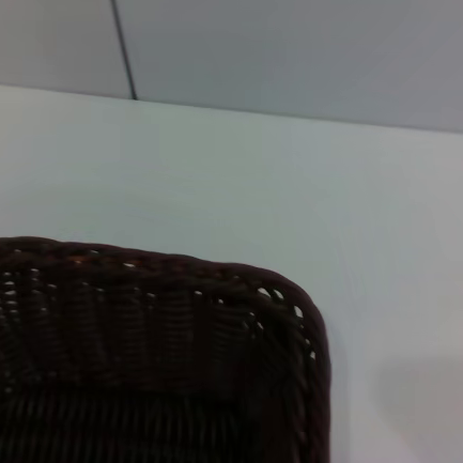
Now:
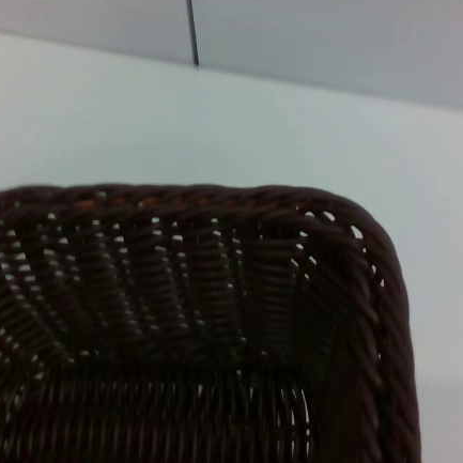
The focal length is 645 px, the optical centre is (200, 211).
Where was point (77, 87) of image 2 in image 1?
[26, 129]
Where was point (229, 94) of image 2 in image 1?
[167, 123]
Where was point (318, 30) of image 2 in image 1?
[238, 61]
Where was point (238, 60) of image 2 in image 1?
[172, 92]
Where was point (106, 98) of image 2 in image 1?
[54, 138]
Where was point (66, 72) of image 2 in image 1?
[14, 116]
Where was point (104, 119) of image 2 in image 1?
[54, 157]
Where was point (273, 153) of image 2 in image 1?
[211, 173]
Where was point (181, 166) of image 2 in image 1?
[129, 194]
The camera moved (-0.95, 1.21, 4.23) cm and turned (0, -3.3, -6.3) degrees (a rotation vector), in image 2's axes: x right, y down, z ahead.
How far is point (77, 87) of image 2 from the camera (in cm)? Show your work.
In image 1: (26, 129)
Lens distortion: small
With the camera's turn undone = (26, 129) rotated by (0, 3.3, 6.3) degrees = (75, 114)
Parallax in y = 114 − 87 = 27 px
Pixels from centre = 114 − 211 = -97 px
Depth = (focal length × move down − pixels from centre × move ahead) ÷ parallax = (645 × 1.21 − (-97) × 4.23) ÷ 27 = (780.45 − (-410.31)) ÷ 27 = 1190.76 ÷ 27 = 44.1 cm
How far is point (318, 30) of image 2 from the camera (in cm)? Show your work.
In image 1: (238, 61)
Lens distortion: small
With the camera's turn undone = (238, 61) rotated by (0, 3.3, 6.3) degrees = (292, 67)
Parallax in y = 67 − 30 = 37 px
Pixels from centre = 67 − 211 = -144 px
Depth = (focal length × move down − pixels from centre × move ahead) ÷ parallax = (645 × 1.21 − (-144) × 4.23) ÷ 37 = (780.45 − (-609.12)) ÷ 37 = 1389.57 ÷ 37 = 37.6 cm
